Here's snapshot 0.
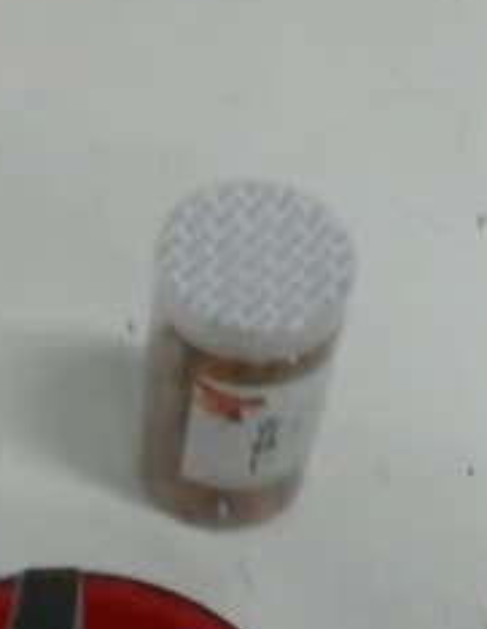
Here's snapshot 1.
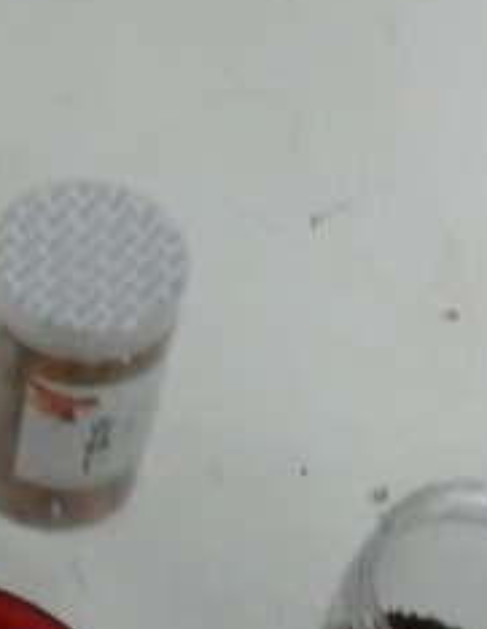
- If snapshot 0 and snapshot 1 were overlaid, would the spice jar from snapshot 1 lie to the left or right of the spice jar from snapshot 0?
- left
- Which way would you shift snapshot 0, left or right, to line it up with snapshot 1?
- left
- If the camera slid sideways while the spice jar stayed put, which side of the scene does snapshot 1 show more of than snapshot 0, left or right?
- right
